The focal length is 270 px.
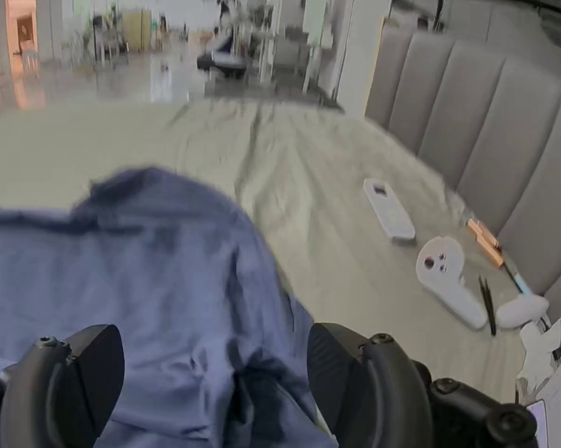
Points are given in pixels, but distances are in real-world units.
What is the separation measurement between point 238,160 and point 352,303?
0.307 m

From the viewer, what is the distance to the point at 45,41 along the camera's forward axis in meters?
3.412

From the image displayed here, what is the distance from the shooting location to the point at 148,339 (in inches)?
7.56

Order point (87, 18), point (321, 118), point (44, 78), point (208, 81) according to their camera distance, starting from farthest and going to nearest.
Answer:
point (87, 18) → point (44, 78) → point (208, 81) → point (321, 118)

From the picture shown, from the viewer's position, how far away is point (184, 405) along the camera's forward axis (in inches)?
6.20

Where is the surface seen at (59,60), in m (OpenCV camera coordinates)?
(-4.930, -3.936, 3.820)

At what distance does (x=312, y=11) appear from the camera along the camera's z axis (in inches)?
117.75

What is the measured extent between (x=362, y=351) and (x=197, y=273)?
0.203 metres

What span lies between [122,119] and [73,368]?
2.074ft

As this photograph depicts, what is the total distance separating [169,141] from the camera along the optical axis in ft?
1.528

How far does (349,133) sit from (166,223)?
0.583 m

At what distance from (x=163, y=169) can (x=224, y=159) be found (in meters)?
0.152

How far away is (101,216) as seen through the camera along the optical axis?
250 millimetres

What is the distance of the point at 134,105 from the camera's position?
0.614 meters

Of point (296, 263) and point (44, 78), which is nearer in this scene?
point (296, 263)

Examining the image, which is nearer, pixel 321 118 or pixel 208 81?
pixel 321 118

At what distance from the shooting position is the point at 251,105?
2.448 feet

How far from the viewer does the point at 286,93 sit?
10.601 ft

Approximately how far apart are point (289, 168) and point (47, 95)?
388.8 centimetres

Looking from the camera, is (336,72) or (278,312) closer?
(278,312)

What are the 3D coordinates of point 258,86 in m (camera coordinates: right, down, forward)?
(-0.224, -1.837, 3.246)

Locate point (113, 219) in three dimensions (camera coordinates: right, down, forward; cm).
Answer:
(-18.6, -0.4, 25.6)

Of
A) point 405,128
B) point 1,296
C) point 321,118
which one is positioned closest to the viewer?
point 1,296
